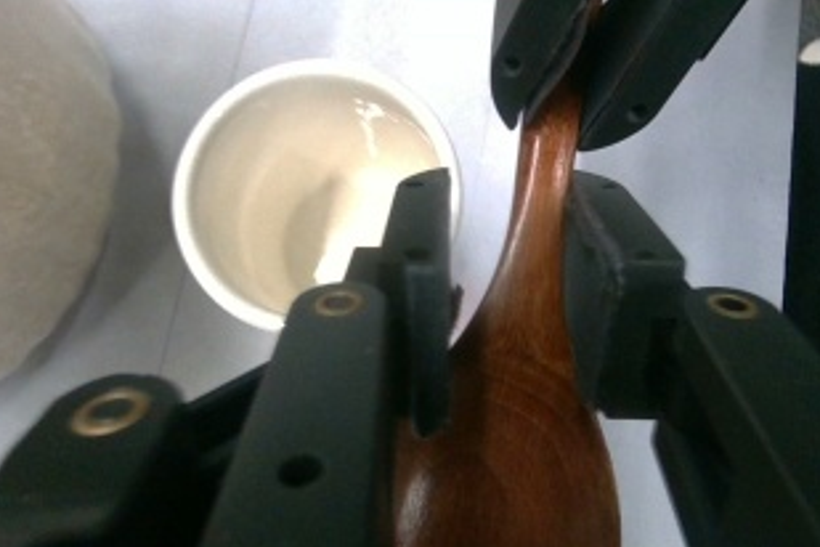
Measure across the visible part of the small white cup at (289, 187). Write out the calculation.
Physical size: about 6.2 cm
Endpoints: (182, 251), (426, 106)
Size in pixels = sqrt((426 - 182)^2 + (251 - 106)^2) = 284 px
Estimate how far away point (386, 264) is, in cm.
8.4
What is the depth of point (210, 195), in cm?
13.3
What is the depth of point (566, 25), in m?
0.09
